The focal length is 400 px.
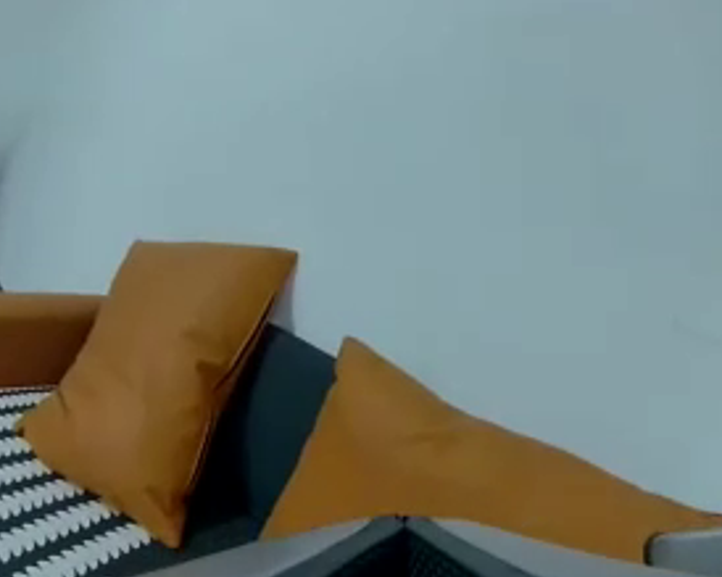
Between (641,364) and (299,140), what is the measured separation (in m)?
0.758

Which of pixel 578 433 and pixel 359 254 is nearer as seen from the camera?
pixel 578 433

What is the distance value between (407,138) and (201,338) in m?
0.496

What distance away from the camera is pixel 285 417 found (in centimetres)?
65.4

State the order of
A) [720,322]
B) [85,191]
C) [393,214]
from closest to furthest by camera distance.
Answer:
[720,322], [393,214], [85,191]

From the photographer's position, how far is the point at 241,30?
0.927 m

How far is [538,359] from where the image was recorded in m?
0.579

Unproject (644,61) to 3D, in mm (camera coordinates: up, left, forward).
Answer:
(390, -459, 526)

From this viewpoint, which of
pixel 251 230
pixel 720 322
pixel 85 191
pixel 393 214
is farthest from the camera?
pixel 85 191

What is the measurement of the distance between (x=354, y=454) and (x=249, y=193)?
62.7cm

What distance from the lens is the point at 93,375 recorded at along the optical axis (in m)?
0.578

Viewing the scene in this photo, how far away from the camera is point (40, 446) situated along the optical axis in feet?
1.713

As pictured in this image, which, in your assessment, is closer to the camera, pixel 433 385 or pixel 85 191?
pixel 433 385

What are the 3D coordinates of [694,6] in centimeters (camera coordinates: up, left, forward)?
(51.0, -56.1, 48.3)

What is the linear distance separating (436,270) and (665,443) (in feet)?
1.529

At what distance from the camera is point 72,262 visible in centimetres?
123.1

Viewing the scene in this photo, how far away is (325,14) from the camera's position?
2.665ft

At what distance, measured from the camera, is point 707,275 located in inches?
18.57

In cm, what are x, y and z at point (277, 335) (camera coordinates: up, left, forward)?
(-8.6, 15.4, 72.5)

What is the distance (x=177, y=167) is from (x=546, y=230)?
89.2 cm

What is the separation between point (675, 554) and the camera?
13.5cm

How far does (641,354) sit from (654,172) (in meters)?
0.285

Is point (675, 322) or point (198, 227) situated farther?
point (198, 227)
